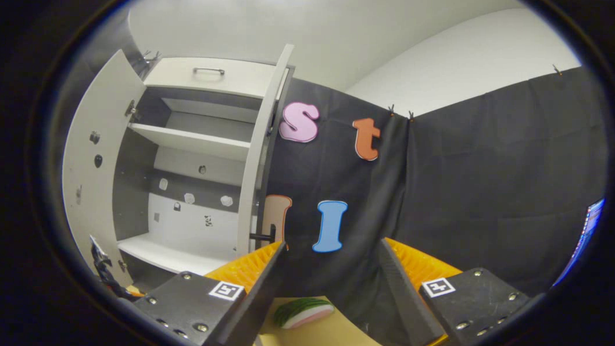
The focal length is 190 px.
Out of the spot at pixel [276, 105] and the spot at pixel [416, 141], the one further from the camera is the spot at pixel [416, 141].
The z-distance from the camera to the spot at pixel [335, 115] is 958 mm.
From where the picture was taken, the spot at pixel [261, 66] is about 528 mm away.
